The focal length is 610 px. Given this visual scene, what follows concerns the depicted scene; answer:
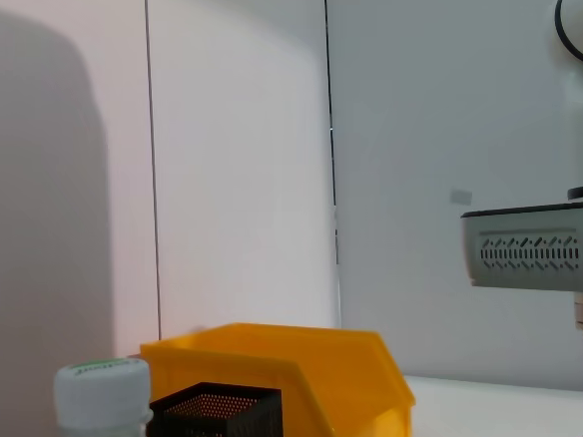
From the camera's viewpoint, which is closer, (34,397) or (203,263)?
(34,397)

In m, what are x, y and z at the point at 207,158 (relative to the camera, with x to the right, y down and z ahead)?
(-0.097, -0.070, 0.700)

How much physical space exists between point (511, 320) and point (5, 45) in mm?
694

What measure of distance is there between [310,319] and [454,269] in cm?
21.9

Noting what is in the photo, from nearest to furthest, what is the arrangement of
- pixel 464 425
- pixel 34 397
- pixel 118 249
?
pixel 34 397, pixel 118 249, pixel 464 425

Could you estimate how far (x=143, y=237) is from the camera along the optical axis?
0.607m

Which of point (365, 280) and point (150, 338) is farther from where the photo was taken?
point (365, 280)

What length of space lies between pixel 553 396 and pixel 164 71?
1.987 ft

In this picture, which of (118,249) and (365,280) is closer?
(118,249)

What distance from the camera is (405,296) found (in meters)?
0.913

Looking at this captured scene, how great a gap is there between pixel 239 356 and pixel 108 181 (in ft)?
0.687

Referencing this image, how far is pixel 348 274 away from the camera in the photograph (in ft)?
3.148

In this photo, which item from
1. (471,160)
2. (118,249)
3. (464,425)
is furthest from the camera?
(471,160)

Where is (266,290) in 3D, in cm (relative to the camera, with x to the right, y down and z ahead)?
(-3.3, 9.4, 78.8)

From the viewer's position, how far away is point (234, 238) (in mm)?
735

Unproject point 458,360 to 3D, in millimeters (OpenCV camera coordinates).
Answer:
(238, 203, 873)

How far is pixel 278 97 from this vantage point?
84.2 cm

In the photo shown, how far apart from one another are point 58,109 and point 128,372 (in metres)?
0.386

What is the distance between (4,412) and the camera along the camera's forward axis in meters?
0.473

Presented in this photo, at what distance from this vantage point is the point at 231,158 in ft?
2.428

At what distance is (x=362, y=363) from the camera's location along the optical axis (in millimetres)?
580

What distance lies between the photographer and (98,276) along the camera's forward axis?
1.826 ft

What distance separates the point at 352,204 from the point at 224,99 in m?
0.309
